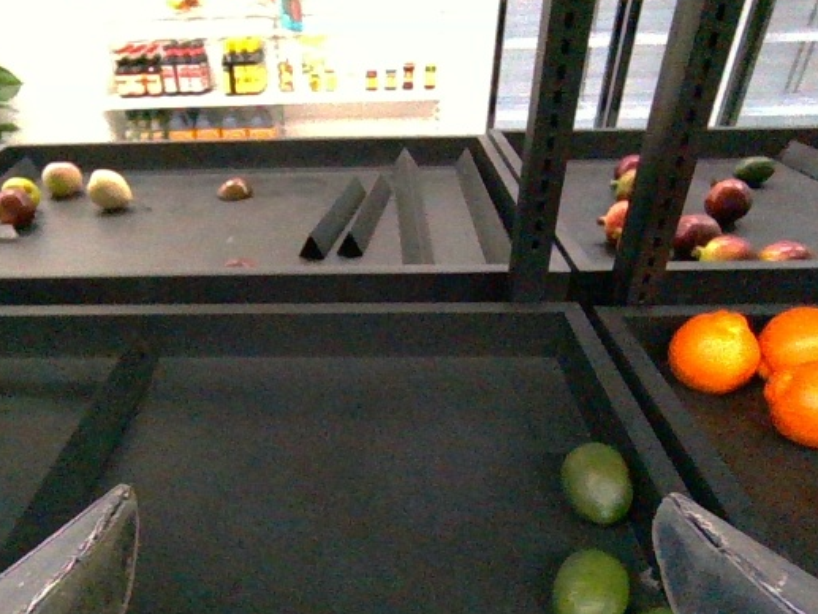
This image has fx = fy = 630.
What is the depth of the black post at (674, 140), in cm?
69.1
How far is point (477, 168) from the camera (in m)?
1.41
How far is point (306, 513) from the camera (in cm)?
63.4
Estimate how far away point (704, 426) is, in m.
0.72
